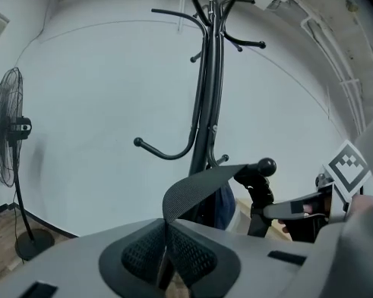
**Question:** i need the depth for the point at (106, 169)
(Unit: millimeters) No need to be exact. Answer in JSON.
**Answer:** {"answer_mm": 677}

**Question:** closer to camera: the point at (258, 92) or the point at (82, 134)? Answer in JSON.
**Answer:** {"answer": "point at (82, 134)"}

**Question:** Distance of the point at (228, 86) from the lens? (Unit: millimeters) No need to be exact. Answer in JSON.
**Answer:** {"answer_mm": 893}

